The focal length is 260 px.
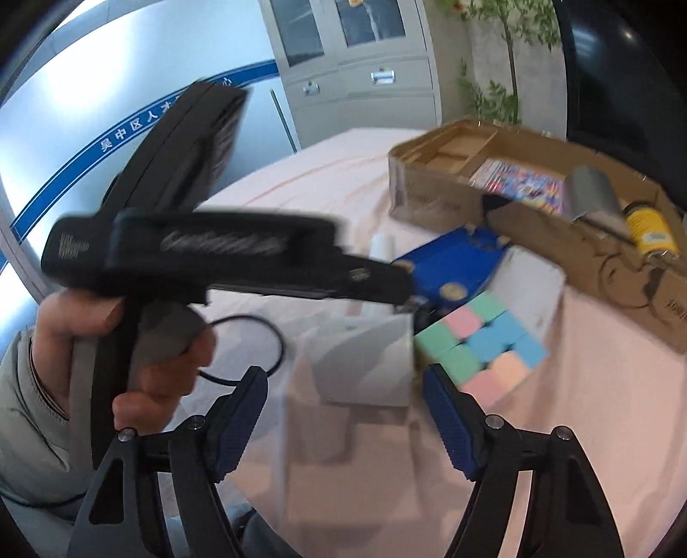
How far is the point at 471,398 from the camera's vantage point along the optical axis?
81 millimetres

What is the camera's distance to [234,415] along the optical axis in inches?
2.92

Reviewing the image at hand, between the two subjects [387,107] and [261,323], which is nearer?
[261,323]

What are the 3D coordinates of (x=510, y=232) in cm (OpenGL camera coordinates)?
(15.1, 5.5, -19.7)

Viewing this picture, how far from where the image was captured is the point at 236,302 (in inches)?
9.36

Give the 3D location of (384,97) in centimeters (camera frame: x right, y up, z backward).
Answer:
(14.8, 68.1, -72.0)

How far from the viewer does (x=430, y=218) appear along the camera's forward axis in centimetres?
25.0

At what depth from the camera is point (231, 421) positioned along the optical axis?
72 millimetres

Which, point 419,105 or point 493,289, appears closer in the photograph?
point 493,289

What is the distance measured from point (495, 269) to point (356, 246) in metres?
0.126

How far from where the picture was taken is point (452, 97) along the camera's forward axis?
639mm

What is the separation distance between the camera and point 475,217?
0.216 m

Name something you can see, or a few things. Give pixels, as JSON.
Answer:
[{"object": "pastel cube", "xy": [481, 348]}]

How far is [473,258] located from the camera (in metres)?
0.196

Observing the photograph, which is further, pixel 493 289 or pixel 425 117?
pixel 425 117

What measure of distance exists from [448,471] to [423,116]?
2.991 feet

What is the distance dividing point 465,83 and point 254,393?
1.086 meters

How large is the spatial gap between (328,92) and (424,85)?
0.430 m
